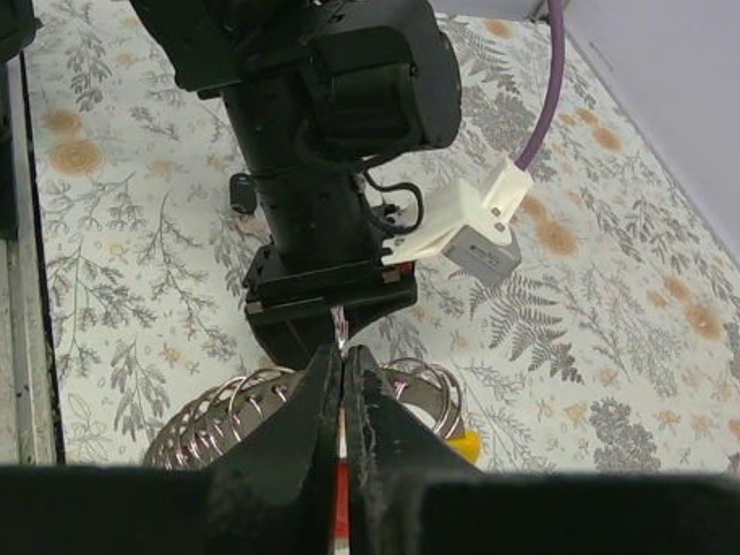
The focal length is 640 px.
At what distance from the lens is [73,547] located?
3.1cm

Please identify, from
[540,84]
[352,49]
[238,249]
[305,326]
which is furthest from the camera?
[540,84]

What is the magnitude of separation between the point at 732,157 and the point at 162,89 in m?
0.639

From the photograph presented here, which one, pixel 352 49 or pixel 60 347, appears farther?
pixel 60 347

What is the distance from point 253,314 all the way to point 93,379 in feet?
0.404

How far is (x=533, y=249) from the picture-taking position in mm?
620

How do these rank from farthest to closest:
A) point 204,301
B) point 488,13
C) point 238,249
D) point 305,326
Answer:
point 488,13 > point 238,249 > point 204,301 > point 305,326

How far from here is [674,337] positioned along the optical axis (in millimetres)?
618

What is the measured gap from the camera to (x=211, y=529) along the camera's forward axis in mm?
32

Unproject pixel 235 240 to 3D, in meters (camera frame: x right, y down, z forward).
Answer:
(-0.108, -0.030, 0.504)

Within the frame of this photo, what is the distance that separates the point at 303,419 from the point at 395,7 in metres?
0.223

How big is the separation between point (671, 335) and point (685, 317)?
3.9 centimetres

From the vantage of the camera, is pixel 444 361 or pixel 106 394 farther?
pixel 444 361

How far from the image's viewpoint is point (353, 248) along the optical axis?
35.1 cm

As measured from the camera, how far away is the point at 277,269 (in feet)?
1.202

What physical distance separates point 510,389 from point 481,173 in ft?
0.808

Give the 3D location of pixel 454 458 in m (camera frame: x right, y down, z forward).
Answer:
(0.011, 0.024, 0.083)

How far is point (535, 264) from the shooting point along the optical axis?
608 millimetres

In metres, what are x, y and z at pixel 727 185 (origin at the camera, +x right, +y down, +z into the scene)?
(0.421, -0.109, 0.755)

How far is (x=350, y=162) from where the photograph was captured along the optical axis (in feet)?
1.009

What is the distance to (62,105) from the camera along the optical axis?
0.522 metres

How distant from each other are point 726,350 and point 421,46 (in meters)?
0.520

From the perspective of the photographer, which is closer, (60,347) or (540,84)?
(60,347)
